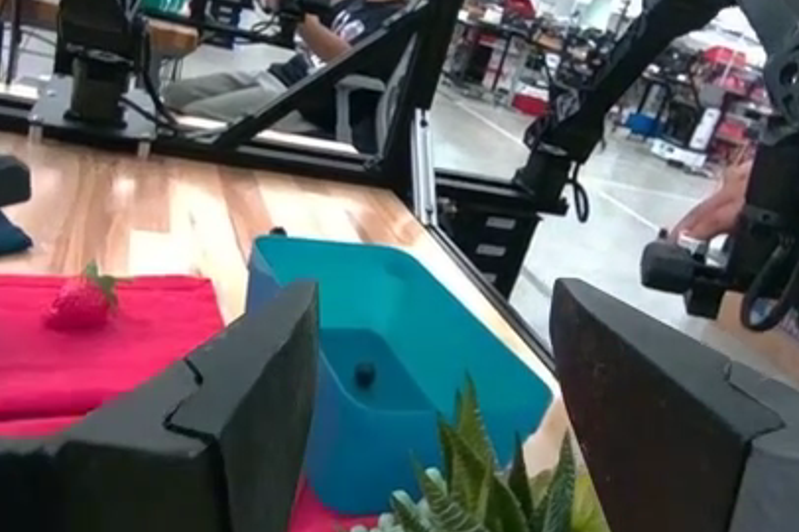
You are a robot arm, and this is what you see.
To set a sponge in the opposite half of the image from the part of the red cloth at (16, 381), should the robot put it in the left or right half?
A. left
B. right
B.
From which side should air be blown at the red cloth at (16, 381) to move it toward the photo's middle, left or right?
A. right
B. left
B.
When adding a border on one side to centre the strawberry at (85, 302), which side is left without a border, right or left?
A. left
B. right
B.
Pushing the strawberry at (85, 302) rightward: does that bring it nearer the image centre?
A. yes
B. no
A.
